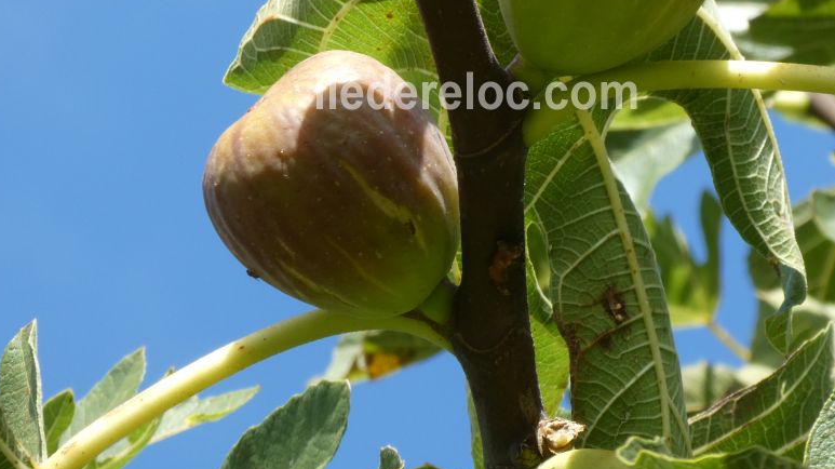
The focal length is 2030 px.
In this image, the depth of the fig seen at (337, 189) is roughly 363 millimeters.
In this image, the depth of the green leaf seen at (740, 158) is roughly 425 millimeters.
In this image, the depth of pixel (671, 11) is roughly 351 millimeters.
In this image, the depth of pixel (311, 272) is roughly 364 millimeters.
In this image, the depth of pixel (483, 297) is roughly 368 millimeters.
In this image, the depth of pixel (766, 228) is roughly 423 millimeters.
